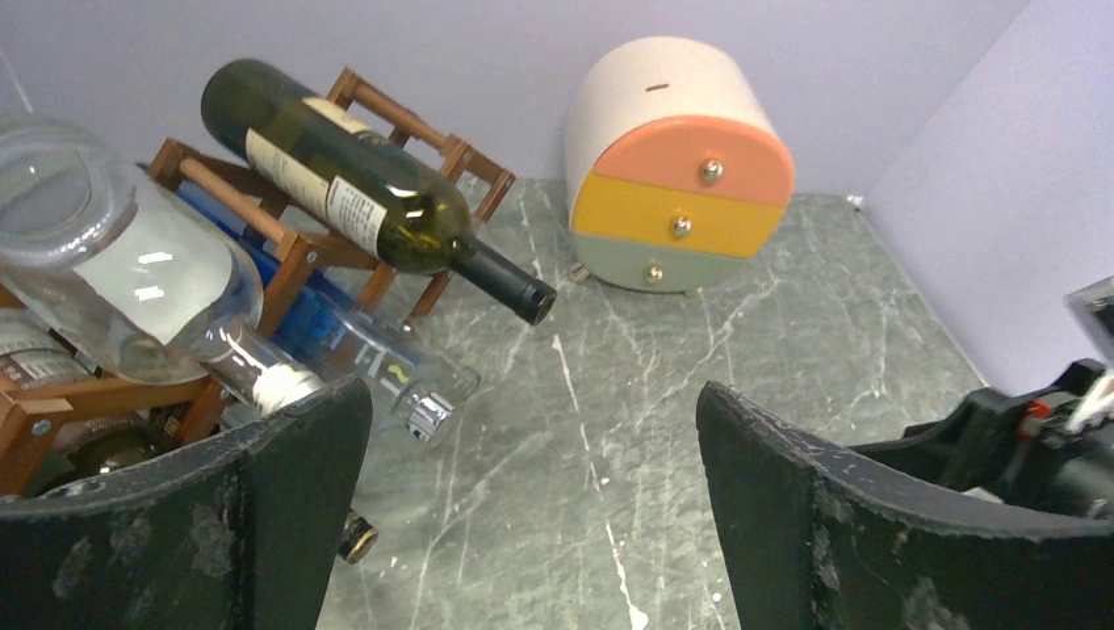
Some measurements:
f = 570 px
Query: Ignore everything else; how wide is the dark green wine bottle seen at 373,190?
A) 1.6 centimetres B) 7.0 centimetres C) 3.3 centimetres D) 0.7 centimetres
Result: B)
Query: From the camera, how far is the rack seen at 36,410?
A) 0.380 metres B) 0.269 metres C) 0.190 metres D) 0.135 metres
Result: B)
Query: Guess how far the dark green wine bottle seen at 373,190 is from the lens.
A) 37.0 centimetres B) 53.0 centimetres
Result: A)
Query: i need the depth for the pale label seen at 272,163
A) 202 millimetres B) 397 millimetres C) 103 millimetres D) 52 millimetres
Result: B)
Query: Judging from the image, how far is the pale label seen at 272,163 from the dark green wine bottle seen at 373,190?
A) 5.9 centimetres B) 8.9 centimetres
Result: B)
